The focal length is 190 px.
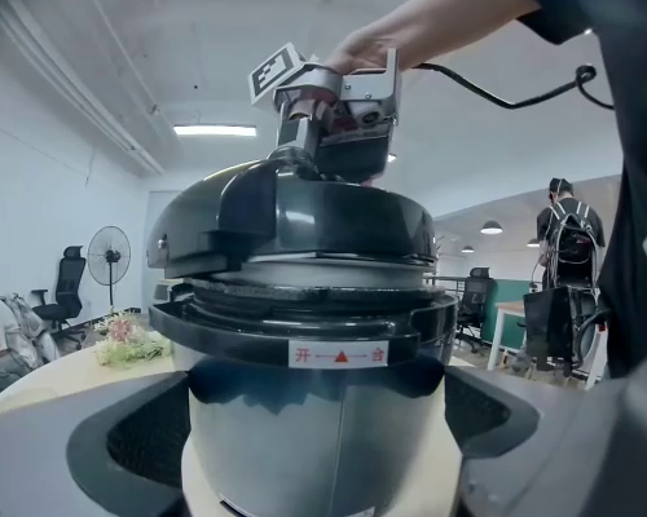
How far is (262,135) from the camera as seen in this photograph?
11.892 feet

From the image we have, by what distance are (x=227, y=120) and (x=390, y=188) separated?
382.9cm

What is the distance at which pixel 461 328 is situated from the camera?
2.353m

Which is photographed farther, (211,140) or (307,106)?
(211,140)

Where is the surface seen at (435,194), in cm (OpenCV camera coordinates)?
(231.7, -138.8, 370.0)

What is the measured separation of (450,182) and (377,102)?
13.609 feet

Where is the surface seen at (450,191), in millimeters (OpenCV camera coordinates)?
(2412, -1331, 3286)

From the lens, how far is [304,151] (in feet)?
0.533

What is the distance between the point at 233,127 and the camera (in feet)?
7.935

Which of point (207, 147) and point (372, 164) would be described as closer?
point (372, 164)

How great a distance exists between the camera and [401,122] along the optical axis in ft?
10.672

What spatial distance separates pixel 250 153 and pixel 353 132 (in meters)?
4.397

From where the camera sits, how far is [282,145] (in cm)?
16.7

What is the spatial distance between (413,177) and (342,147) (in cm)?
505.0

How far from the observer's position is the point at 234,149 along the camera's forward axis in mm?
3657

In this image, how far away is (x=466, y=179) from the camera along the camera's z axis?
2.921 metres

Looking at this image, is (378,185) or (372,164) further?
(378,185)
